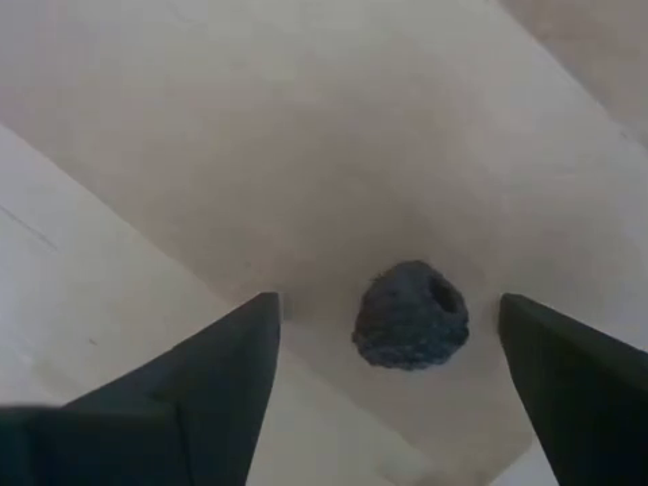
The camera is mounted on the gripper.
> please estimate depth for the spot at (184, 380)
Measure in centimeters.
6.4 cm
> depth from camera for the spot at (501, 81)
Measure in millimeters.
95 mm
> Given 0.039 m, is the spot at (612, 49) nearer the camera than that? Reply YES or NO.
NO
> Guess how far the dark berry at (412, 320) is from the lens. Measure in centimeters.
9.9 cm
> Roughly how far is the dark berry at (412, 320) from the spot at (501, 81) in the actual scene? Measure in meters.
0.057 m
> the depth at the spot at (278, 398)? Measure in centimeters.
12.1 cm
